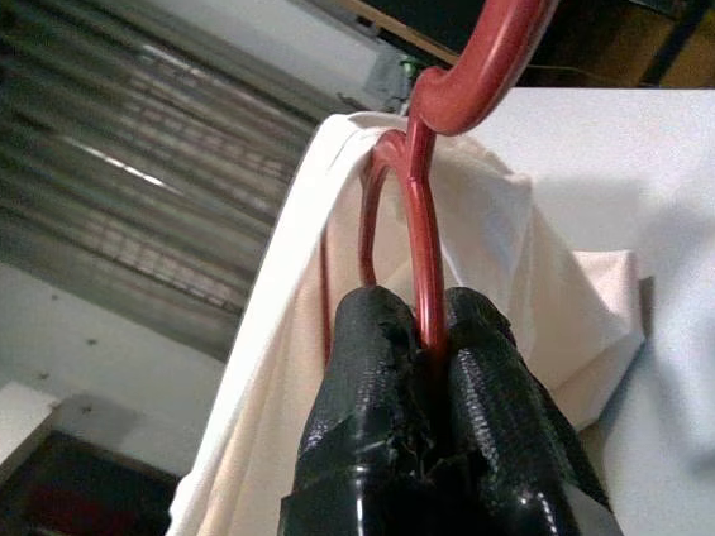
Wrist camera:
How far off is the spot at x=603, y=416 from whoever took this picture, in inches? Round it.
8 inches.
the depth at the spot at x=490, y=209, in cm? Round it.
14 centimetres.
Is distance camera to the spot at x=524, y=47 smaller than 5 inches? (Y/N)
Y.
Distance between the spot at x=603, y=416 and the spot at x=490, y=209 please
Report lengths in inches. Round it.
5 inches.
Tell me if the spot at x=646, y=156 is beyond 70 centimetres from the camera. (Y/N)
N.
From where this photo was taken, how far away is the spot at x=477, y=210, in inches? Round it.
5 inches.
